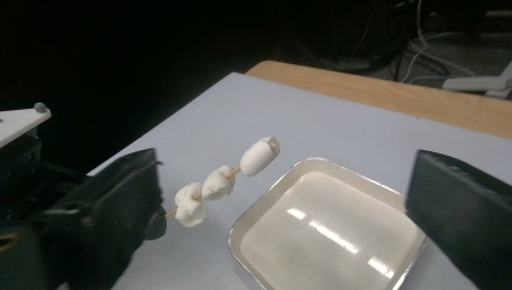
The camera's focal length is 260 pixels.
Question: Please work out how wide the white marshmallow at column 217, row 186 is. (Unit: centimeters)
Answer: About 2.0cm.

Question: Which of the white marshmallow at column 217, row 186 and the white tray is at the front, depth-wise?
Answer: The white marshmallow.

